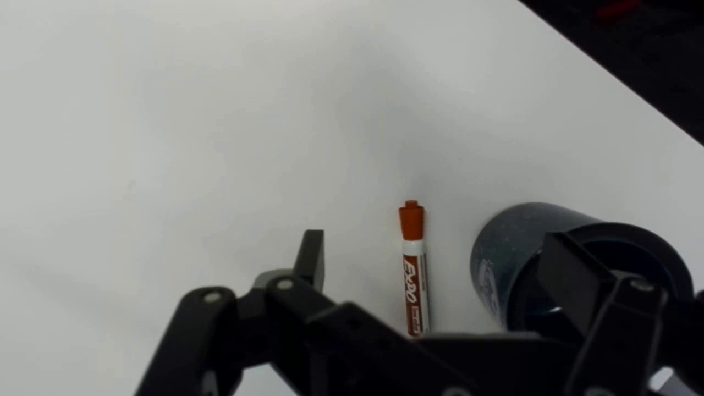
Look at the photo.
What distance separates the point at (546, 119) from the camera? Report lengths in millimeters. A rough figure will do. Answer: 294
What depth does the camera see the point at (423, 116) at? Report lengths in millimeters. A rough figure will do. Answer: 293
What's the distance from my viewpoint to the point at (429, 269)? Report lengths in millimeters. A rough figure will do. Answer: 313
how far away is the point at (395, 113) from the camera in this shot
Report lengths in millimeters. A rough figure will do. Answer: 292
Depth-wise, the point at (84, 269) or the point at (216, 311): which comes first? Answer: point at (216, 311)
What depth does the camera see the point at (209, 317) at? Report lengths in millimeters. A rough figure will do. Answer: 99
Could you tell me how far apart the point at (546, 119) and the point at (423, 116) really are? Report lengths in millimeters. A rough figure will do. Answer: 90
